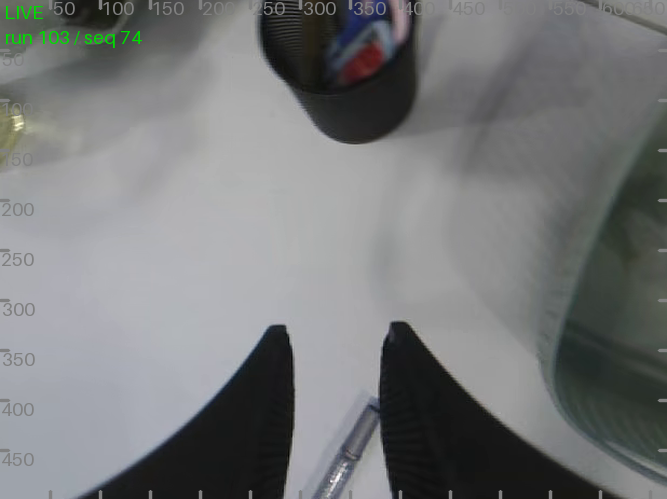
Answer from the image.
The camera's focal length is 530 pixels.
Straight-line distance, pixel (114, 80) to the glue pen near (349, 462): 32.0 cm.
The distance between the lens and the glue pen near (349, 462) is 33.8 cm.
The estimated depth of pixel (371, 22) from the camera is 25.8 cm.
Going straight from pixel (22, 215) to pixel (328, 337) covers 25.4 cm.
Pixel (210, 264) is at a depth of 37.4 cm.
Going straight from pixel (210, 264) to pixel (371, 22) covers 19.9 cm.
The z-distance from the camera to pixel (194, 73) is 38.8 cm.
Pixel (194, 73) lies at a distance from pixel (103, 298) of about 17.7 cm.
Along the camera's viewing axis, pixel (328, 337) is 35.4 cm out.
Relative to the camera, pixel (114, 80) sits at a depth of 40.1 cm.
